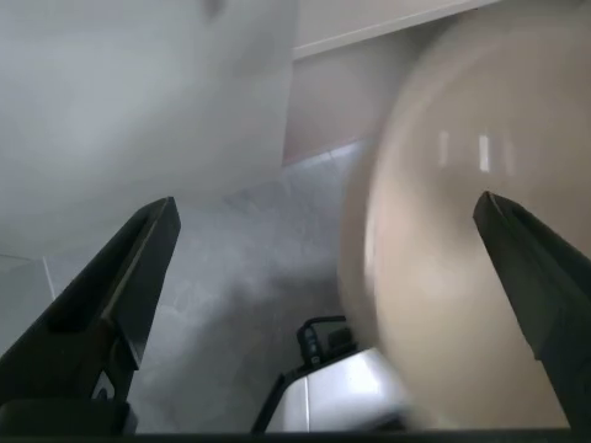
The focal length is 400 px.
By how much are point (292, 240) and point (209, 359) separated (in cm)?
23.5

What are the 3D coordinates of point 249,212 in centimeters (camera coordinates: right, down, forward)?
(-7.8, -1.5, 68.6)

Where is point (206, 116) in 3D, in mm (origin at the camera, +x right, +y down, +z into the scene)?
(-78, -92, 354)

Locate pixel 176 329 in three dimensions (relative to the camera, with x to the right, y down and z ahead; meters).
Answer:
(-0.190, 0.173, 0.644)

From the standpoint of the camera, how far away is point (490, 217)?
0.12 meters

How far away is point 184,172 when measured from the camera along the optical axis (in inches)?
18.01

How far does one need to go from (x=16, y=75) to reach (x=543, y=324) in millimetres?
265

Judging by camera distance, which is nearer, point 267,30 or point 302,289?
point 267,30

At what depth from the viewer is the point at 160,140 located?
1.188 feet

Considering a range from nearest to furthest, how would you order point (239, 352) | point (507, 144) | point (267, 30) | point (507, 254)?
point (507, 254) → point (507, 144) → point (267, 30) → point (239, 352)

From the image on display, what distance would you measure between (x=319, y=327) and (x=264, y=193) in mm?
273

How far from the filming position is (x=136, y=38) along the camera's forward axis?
0.749 feet

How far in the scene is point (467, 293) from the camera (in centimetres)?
17.4

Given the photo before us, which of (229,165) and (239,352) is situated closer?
(229,165)

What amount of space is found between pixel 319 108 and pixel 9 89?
0.44 m

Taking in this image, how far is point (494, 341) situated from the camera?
169mm

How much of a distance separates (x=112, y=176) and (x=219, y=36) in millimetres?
202

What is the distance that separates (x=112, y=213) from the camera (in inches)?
19.68

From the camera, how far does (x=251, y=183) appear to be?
1.953 ft

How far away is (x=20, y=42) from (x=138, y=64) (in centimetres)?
6.6

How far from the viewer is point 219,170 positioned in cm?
49.7

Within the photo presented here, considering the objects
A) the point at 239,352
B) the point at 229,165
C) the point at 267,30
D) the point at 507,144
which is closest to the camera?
the point at 507,144
